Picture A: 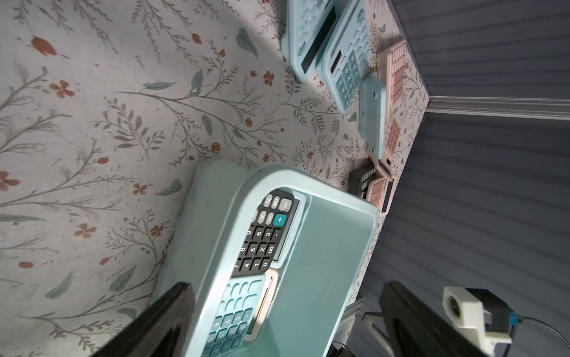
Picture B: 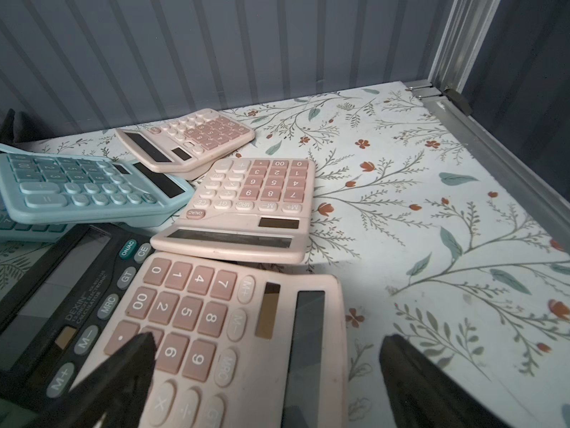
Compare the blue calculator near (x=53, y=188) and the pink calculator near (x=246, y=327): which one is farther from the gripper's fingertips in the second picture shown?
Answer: the blue calculator
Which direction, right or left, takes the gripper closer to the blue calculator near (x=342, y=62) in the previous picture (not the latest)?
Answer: right
